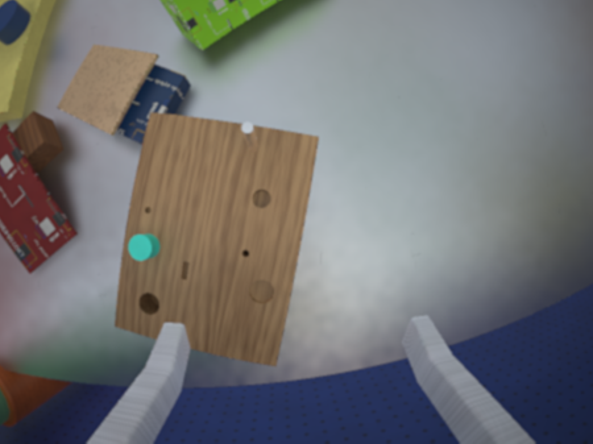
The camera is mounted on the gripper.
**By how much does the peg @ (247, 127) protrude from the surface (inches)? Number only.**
1.7

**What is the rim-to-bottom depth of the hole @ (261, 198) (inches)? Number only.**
0.3

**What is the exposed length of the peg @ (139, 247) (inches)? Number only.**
0.6

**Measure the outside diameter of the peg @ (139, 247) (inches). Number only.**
0.7

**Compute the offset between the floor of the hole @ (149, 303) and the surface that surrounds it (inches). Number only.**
1.0

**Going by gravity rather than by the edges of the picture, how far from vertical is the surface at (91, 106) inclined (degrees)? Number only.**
73

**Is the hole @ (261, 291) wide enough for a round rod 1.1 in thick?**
No.

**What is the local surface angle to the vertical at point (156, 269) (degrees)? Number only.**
90

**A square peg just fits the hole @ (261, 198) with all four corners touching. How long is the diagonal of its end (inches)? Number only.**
0.5

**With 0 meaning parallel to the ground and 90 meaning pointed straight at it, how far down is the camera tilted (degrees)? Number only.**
87

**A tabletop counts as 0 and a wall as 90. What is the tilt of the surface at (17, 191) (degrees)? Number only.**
22

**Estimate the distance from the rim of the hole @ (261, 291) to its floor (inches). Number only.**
0.2

